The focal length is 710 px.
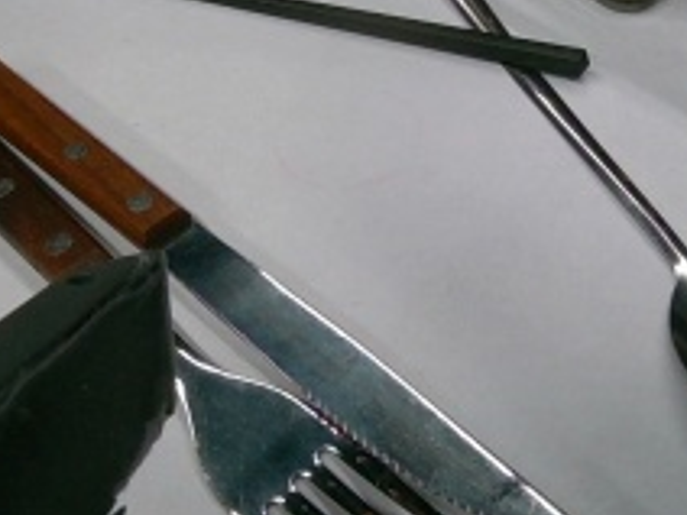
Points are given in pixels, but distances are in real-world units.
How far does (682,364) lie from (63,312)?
0.379 ft

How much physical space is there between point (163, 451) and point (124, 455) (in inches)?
2.70

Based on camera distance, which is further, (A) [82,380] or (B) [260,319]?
(B) [260,319]

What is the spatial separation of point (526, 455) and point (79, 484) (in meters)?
0.086

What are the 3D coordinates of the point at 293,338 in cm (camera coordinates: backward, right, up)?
(-15.1, -1.0, -1.7)

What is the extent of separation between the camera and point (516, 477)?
4.99 inches

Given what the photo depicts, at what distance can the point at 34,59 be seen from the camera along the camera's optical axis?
0.229 meters

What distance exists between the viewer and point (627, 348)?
140 mm

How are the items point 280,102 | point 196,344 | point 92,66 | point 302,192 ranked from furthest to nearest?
point 92,66, point 280,102, point 302,192, point 196,344

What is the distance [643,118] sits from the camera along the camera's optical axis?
0.587 feet

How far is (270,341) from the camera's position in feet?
0.497

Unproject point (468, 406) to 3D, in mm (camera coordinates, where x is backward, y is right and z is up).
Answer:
(-137, 25, -29)

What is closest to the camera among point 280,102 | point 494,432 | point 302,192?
point 494,432

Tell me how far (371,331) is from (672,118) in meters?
0.101

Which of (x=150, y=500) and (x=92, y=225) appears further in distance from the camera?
(x=92, y=225)

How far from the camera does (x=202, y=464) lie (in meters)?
0.138

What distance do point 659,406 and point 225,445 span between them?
3.29 inches

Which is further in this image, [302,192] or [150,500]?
[302,192]

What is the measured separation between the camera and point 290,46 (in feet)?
0.712

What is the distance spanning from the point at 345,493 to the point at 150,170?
0.337 ft

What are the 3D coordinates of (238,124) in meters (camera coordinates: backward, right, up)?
(-0.198, -0.028, 0.037)

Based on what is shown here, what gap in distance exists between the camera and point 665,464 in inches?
4.89

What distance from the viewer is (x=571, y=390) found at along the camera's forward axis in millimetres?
136
